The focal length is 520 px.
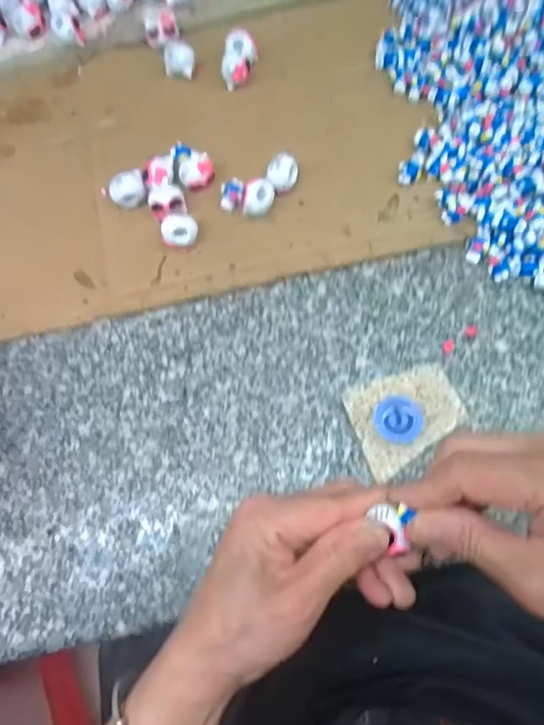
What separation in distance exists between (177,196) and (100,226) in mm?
67

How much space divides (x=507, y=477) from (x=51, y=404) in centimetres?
28.9

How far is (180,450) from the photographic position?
13.73 inches

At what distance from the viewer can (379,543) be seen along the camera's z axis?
23.4 centimetres

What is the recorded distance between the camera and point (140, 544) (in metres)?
0.332

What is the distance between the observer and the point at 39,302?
1.244ft

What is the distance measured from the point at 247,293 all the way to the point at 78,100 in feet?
0.725

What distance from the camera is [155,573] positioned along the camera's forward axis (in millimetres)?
327

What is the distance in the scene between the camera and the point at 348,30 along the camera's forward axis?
1.424ft

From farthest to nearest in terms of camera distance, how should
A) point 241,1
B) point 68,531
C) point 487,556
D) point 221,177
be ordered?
point 241,1, point 221,177, point 68,531, point 487,556

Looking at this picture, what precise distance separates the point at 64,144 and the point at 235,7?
0.188 m

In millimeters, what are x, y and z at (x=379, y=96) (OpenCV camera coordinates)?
(86, -212, 417)

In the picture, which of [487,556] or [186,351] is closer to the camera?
[487,556]

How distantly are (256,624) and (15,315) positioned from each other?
10.89 inches

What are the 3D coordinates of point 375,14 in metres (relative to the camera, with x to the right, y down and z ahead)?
(0.086, -0.289, 0.434)

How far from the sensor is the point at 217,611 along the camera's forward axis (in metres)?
0.240

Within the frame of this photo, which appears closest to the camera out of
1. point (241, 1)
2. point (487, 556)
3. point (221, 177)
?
point (487, 556)

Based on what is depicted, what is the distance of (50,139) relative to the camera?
0.419 meters

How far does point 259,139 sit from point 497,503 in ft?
1.059

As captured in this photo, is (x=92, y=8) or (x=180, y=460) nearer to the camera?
(x=180, y=460)

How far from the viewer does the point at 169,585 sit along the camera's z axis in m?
0.325

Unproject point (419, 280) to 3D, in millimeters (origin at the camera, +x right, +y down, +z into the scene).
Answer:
(107, -59, 379)

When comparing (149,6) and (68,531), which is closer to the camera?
(68,531)
